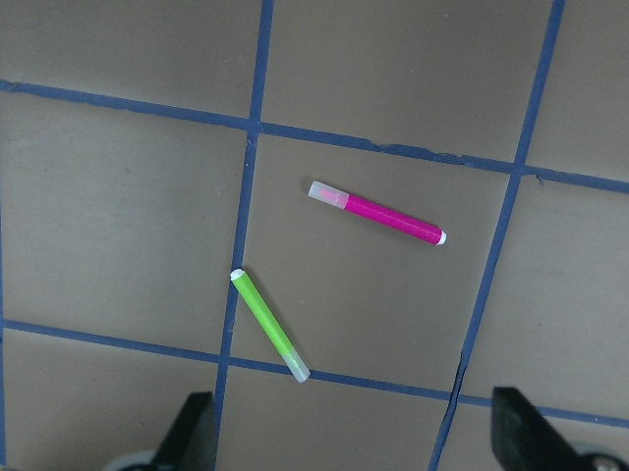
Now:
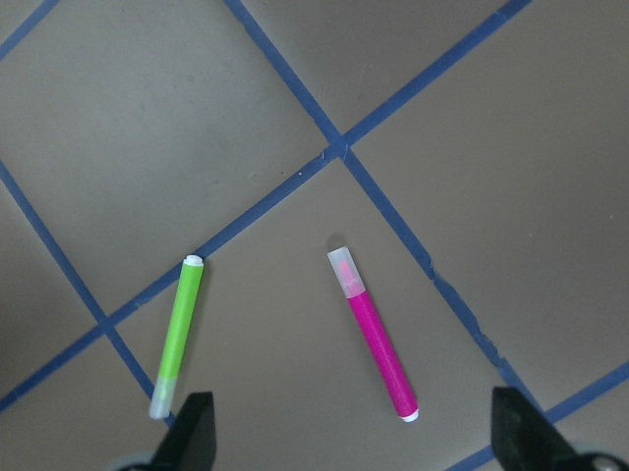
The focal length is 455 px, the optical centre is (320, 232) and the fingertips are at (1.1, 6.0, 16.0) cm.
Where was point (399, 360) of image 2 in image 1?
[406, 215]
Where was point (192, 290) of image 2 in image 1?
[253, 291]
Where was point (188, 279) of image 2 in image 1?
[244, 287]
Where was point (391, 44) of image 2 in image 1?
[225, 37]
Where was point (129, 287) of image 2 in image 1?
[214, 326]
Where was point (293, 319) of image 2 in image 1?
[325, 251]
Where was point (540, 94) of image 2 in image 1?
out of view
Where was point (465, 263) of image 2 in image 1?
[390, 123]
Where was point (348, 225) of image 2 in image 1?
[304, 166]
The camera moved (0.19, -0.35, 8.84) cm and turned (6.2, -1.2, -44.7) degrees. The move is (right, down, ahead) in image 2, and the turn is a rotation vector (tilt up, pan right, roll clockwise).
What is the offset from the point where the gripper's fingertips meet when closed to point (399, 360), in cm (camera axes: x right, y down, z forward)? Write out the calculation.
Same point in image 1: (406, 215)
Lens distortion: small
Corrected for the turn = (406, 215) rotated by (-6.2, 1.2, 44.7) degrees = (384, 329)
Shift in y = 329 − 360 = -31 px
Pixels from centre = 329 − 232 = 97 px
Depth = (focal length × move down − pixels from centre × move ahead) / shift = (455 × (-0.35) − 97 × 8.84) / (-31) = (-159.25 − 857.48) / (-31) = -1016.73 / (-31) = 32.8 cm
Right of the camera = (x − centre x) × depth / focal length = (399 − 320) × 32.8 / 455 = 5.7 cm
Down from the camera = (y − centre y) × depth / focal length = (360 − 232) × 32.8 / 455 = 9.2 cm
Offset = (right, down, depth) − fingertips = (5.7, 9.2, 32.8) − (1.1, 6.0, 16.0) = (4.6, 3.2, 16.8) cm
Between the fingers? no
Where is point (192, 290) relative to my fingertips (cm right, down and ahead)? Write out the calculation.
Same point in image 1: (253, 291)
Lens distortion: small
Corrected for the turn = (253, 291) rotated by (-6.2, 1.2, 44.7) degrees = (220, 275)
Shift in x = 220 − 192 = 28 px
Pixels from centre = 220 − 320 = -100 px
Depth = (focal length × move right − pixels from centre × move ahead) / shift = (455 × 0.19 − (-100) × 8.84) / 28 = (86.45 − (-884)) / 28 = 970.45 / 28 = 34.7 cm
Right of the camera = (x − centre x) × depth / focal length = (192 − 320) × 34.7 / 455 = -9.8 cm
Down from the camera = (y − centre y) × depth / focal length = (290 − 232) × 34.7 / 455 = 4.4 cm
Offset = (right, down, depth) − fingertips = (-9.8, 4.4, 34.7) − (1.1, 6.0, 16.0) = (-10.9, -1.6, 18.7) cm
Between the fingers? no
